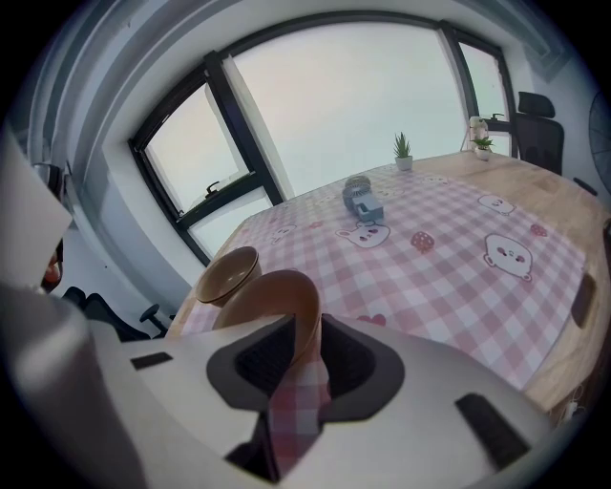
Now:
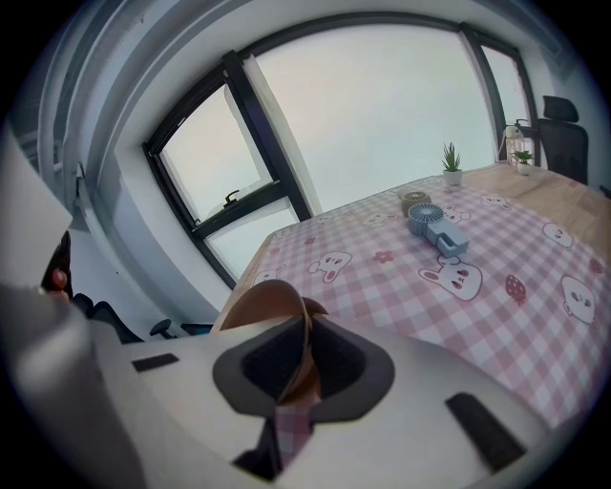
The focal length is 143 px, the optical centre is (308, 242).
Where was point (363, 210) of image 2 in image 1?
[320, 194]
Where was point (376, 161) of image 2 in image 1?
[345, 153]
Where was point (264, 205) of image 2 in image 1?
[242, 195]
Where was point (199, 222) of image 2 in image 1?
[182, 213]
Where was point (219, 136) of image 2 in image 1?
[200, 131]
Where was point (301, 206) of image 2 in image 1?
[275, 195]
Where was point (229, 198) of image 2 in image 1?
[210, 189]
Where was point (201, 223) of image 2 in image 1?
[185, 213]
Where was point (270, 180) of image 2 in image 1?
[247, 172]
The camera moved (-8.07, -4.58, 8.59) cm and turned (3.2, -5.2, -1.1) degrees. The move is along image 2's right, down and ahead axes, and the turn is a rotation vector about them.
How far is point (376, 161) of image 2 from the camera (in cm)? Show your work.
In image 1: (345, 153)
Lens distortion: too large to triangulate
Depth: about 72.3 cm
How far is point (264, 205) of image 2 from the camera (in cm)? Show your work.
In image 1: (242, 195)
Lens distortion: small
With the camera's turn undone = (242, 195) rotated by (-3.2, 5.2, 1.1) degrees = (259, 204)
Disparity in x = 259 - 264 = -5 px, too small to triangulate
Depth: about 87.8 cm
